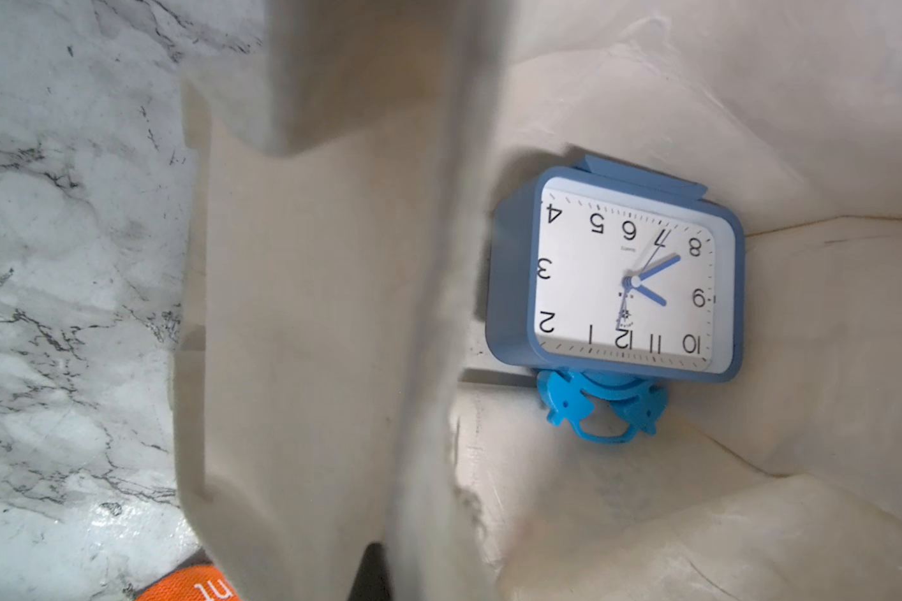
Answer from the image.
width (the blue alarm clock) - 14.0 centimetres.
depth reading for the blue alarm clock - 22.1 centimetres.
